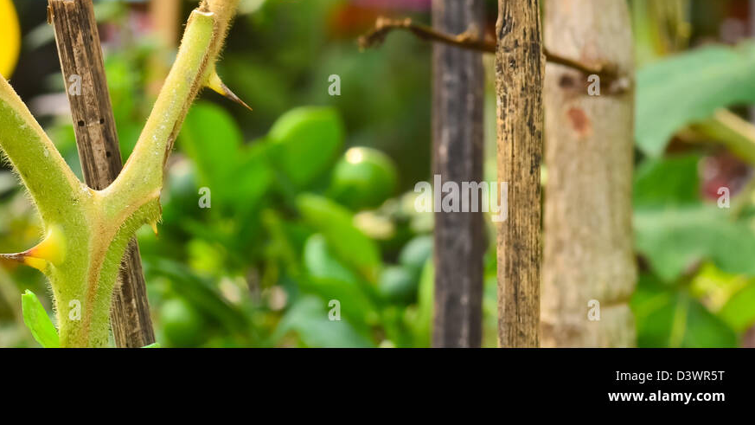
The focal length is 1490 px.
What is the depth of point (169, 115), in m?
0.33
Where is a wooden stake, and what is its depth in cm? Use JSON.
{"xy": [99, 147], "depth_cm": 37.4}
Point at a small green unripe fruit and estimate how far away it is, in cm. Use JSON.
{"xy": [363, 178], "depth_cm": 67.4}
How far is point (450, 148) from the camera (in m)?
0.48
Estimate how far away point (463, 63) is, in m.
0.48
